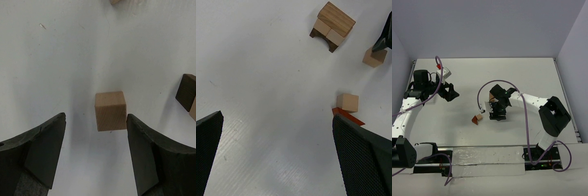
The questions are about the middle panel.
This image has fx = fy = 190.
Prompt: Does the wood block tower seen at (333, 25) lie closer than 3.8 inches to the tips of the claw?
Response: no

